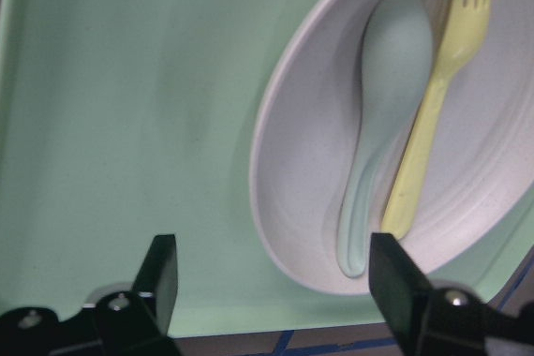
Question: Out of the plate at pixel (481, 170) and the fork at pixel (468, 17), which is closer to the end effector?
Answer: Nearer: the fork

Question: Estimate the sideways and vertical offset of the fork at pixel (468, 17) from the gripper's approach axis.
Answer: Right 0.088 m; up 0.087 m

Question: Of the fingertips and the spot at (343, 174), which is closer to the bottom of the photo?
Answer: The fingertips

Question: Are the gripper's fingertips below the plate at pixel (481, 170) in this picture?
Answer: Yes

